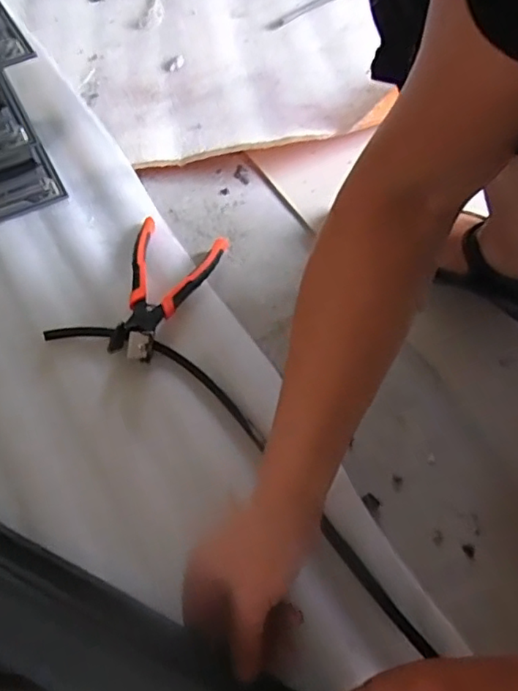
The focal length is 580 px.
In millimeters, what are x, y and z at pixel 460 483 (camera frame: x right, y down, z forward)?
(161, 112, 542)

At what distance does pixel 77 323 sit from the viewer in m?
0.550

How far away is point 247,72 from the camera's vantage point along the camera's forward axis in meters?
0.767

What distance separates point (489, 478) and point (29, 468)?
38.9cm

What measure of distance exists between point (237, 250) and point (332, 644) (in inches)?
14.61

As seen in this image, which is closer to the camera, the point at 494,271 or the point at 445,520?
the point at 445,520

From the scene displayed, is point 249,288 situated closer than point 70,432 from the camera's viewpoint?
No

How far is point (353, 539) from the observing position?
0.512 m

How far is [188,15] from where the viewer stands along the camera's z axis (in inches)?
32.08

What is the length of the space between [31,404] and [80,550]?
0.450ft

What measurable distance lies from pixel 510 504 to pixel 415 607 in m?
0.122

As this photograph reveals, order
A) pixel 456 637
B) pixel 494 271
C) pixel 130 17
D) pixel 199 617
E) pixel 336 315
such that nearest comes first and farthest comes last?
1. pixel 336 315
2. pixel 199 617
3. pixel 456 637
4. pixel 494 271
5. pixel 130 17

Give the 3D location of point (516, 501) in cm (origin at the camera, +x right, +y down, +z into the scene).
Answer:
(20.3, 12.4, 54.1)

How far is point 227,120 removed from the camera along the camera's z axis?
709 millimetres

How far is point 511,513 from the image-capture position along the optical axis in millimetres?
535

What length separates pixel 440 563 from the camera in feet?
1.659

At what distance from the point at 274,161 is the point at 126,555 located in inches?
18.66

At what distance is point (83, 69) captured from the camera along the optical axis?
2.451 feet

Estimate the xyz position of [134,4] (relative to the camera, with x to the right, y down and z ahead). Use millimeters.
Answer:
(-190, -519, 816)

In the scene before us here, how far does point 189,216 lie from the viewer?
2.157 feet

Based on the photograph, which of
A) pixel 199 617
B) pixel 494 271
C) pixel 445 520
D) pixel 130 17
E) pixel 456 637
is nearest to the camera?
pixel 199 617

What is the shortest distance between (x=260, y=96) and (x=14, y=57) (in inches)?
12.93
